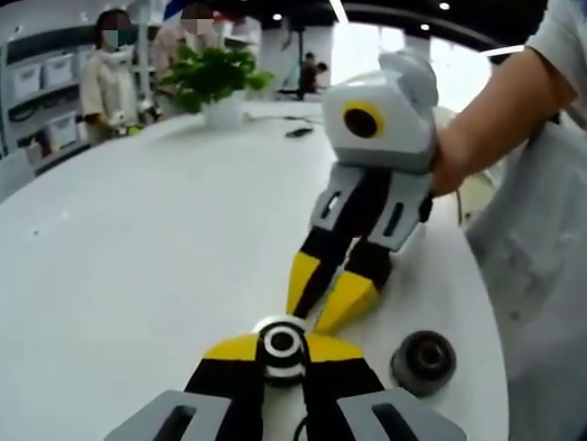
<question>Report the depth value at point x=297, y=388. Tell me briefly.</question>
<answer>Looks like 110 mm.</answer>
<question>What's the difference between how far point x=417, y=282 is and how far point x=95, y=324 is from the camera? Tell me briefly.</question>
<answer>By about 60 mm.</answer>
<question>Depth estimate for point x=344, y=117, please. Tell me briefly.</question>
<answer>Somewhere near 142 mm.</answer>
<question>Taking depth into account, what's the distance between point x=344, y=117 and point x=136, y=256? Tell me briefly.</question>
<answer>About 218 mm.</answer>
